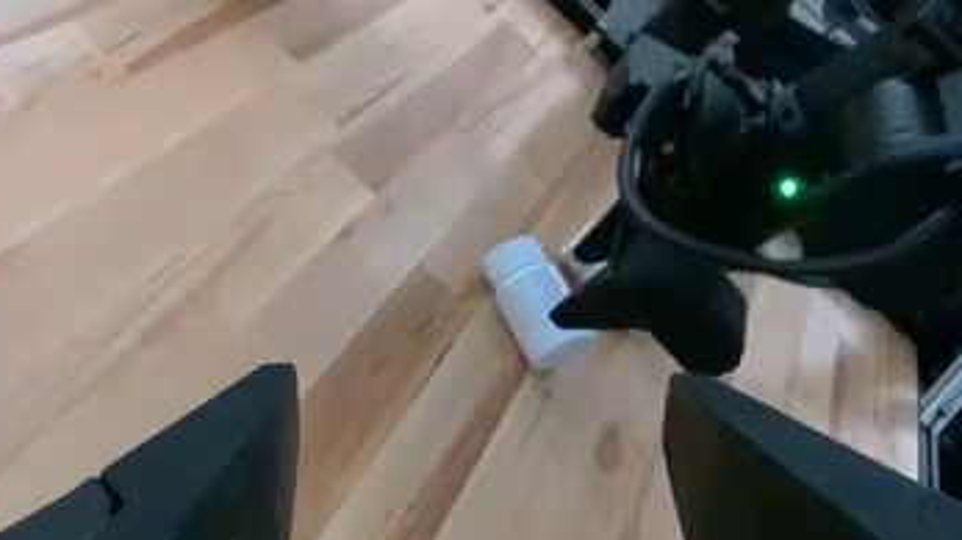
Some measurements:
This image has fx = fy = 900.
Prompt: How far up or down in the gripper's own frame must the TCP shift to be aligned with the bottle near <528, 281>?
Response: 12.9 cm down

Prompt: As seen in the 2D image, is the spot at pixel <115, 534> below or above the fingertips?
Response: below

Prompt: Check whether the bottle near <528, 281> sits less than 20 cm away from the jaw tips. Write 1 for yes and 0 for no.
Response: 0

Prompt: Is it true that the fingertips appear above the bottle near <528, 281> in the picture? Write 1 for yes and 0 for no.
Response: 0

